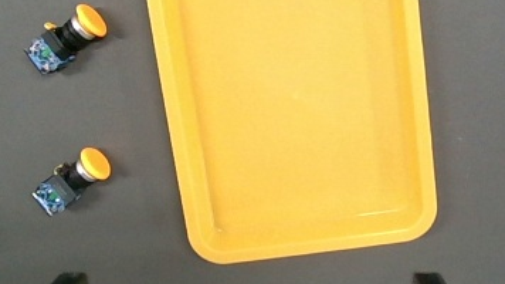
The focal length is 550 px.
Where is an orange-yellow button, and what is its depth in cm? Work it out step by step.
Position in the image: (94, 161)
Opposite edges: (82, 150), (108, 176)
Apparent size = √((108 − 82)² + (176 − 150)²) = 37 px
Real size ≈ 3.9 cm
Distance from the camera = focal length × real size ÷ apparent size = 550 × 3.9 ÷ 37 = 58.0 cm
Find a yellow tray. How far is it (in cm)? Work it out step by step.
Position in the image: (290, 47)
Opposite edges: (167, 108), (424, 75)
Apparent size = √((424 − 167)² + (108 − 75)²) = 259 px
Real size ≈ 26.5 cm
Distance from the camera = focal length × real size ÷ apparent size = 550 × 26.5 ÷ 259 = 56.3 cm
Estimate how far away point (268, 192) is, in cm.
60.4
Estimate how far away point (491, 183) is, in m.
0.603
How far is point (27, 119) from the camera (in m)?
0.598
